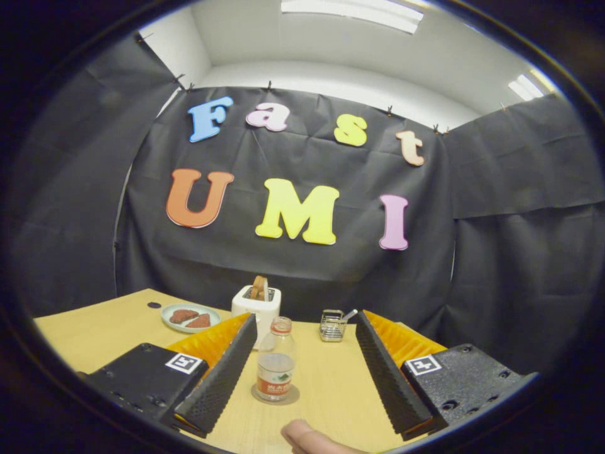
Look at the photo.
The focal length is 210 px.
What's the depth to the white toaster at column 256, row 308? Round it. Reply in plain English.
Close to 45 cm.

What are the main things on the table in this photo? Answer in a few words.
Bottle, toaster with bread, plate of food, small wire basket

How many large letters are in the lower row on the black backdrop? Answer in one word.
Three

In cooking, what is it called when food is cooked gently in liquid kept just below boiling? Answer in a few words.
Simmering

Distance from camera to the surface at column 314, row 364: does it exceed 30 cm? Return a boolean.
true

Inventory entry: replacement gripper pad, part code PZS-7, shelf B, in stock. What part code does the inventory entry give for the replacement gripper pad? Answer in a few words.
PZS-7

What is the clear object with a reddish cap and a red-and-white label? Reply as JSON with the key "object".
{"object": "plastic bottle"}

